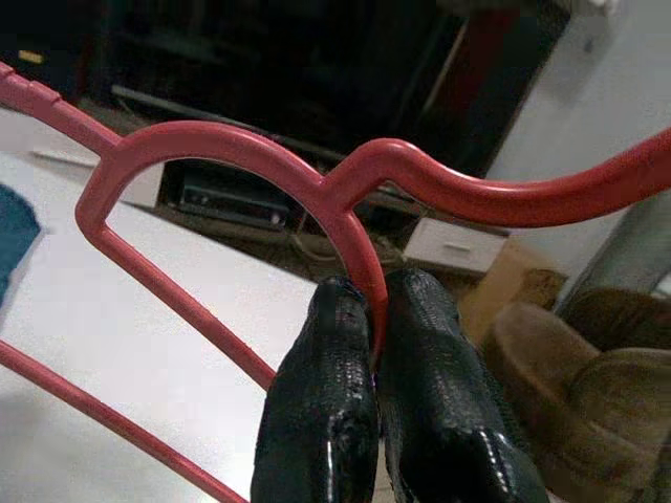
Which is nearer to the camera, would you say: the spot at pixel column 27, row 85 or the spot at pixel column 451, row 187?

spot at pixel column 451, row 187

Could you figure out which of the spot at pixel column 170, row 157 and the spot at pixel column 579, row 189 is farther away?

spot at pixel column 170, row 157

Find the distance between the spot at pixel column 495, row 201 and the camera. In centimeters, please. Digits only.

7.3

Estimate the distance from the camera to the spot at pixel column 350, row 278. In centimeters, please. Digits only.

8.8

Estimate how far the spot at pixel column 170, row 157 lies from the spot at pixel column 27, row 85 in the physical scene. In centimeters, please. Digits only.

6.7

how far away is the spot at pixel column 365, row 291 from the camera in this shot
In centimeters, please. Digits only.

8.6

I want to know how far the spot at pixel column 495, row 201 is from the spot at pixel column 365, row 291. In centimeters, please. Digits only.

3.0

